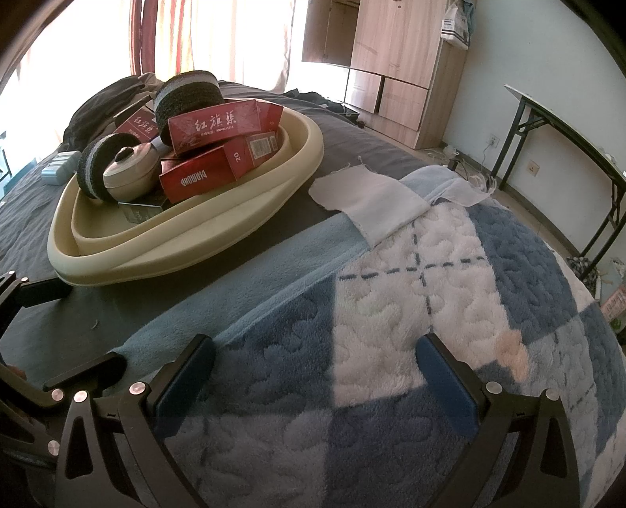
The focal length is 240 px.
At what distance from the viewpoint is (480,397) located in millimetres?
55

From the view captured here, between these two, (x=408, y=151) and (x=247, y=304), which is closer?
(x=247, y=304)

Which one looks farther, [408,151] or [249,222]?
[408,151]

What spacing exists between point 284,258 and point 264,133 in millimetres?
88

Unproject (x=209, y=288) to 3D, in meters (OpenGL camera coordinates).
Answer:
(-0.058, -0.019, -0.128)

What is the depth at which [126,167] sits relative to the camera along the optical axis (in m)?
0.127

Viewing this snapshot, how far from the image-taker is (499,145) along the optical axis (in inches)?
47.92

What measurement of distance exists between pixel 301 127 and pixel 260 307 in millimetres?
159

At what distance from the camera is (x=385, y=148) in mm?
241

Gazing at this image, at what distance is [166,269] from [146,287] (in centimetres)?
3.1

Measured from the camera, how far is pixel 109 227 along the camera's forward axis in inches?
6.05

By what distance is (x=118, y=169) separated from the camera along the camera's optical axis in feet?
0.411

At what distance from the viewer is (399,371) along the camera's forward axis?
9.4cm

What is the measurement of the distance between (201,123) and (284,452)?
17.3cm

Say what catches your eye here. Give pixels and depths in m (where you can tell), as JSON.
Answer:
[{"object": "wooden wardrobe", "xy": [392, 57]}, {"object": "cream lidded pot", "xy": [131, 171], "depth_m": 0.130}, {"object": "white cloth", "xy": [372, 203], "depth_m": 0.166}, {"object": "folding table", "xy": [569, 128]}]

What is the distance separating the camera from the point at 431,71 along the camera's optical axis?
1044 millimetres

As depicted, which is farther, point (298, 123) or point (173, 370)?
point (298, 123)

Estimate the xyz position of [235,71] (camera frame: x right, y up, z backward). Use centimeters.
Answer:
(-59.9, 142.7, -143.2)
